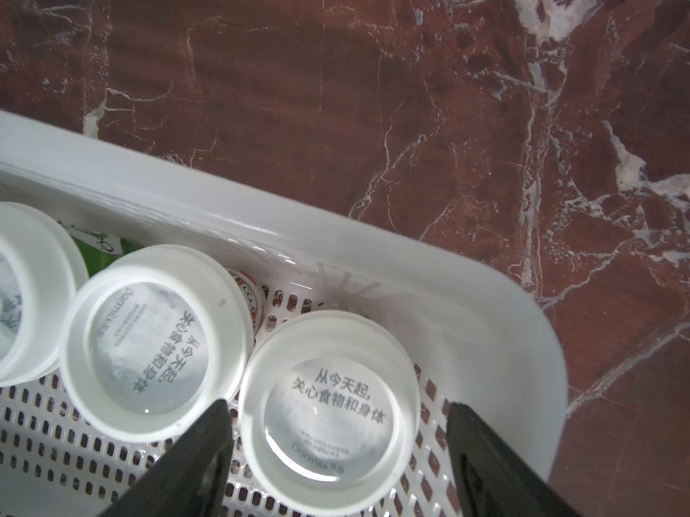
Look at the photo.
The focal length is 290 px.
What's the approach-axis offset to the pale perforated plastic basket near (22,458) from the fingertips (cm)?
Something like 5.7 cm.
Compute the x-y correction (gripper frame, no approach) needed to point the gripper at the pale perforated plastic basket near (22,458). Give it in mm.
Move 221 mm to the left and 122 mm down.
